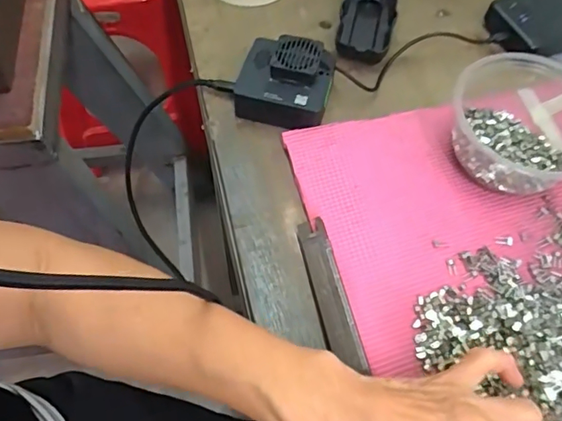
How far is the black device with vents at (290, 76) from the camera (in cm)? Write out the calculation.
Edges: (234, 82), (332, 82)
Actual size ≈ 8.6 cm
Size in pixels = 332 - 234 = 98 px
Focal length ≈ 500 px
Depth = focal length · actual size / size in pixels = 500 · 8.6 / 98 = 43.9 cm
